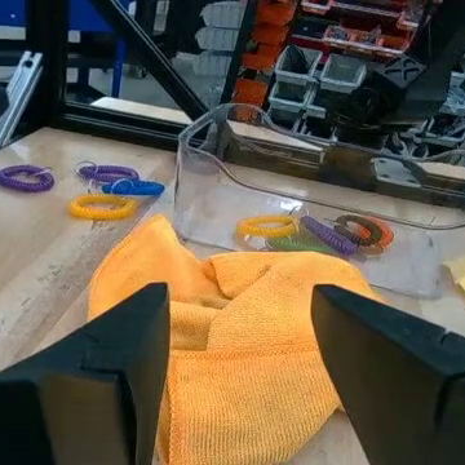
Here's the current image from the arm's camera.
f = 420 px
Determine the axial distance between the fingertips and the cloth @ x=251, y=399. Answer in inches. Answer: 3.5 in
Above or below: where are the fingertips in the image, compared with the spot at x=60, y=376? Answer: Above
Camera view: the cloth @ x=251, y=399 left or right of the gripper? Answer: Right
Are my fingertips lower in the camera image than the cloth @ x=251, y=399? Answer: No
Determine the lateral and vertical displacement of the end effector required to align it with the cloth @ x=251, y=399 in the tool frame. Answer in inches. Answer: 0.9 in right, 4.5 in down
